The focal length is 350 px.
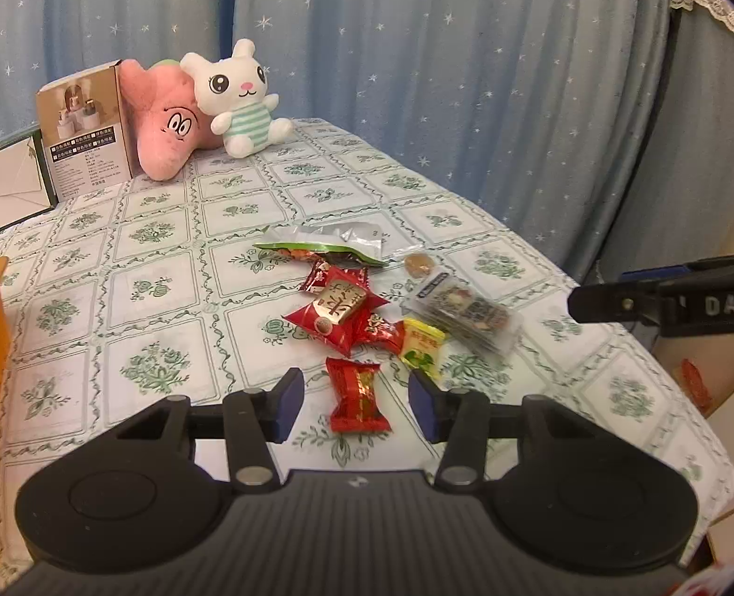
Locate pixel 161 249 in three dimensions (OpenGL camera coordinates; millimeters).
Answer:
(-197, 45, -293)

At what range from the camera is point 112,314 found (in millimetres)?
232

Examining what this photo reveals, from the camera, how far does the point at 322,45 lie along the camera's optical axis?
59.6 centimetres

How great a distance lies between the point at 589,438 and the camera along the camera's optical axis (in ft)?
0.23

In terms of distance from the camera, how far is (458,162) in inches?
33.47

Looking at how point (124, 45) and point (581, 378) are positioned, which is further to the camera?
point (124, 45)

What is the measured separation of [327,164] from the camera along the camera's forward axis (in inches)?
18.12

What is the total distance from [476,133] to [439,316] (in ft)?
2.55

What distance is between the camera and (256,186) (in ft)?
1.31

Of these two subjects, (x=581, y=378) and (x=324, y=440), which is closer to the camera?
(x=324, y=440)

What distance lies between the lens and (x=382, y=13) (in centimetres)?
57.6

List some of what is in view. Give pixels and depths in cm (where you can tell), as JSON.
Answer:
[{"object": "small red candy packet", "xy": [357, 401], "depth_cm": 18.9}, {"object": "white bunny plush", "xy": [238, 100], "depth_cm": 41.2}, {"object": "brown box", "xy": [85, 135], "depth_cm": 33.5}, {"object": "clear nut pack", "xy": [465, 316]}, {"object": "pink plush", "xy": [167, 126], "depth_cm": 40.0}, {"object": "larger red packet", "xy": [336, 311], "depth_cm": 22.3}]

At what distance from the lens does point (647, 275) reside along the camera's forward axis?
127 mm

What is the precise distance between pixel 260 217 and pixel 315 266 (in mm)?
109

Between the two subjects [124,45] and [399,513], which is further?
[124,45]

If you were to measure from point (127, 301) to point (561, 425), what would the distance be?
0.30 meters

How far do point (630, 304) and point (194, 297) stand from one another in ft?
0.95

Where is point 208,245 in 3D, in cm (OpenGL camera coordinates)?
(-14.9, 4.9, -30.4)
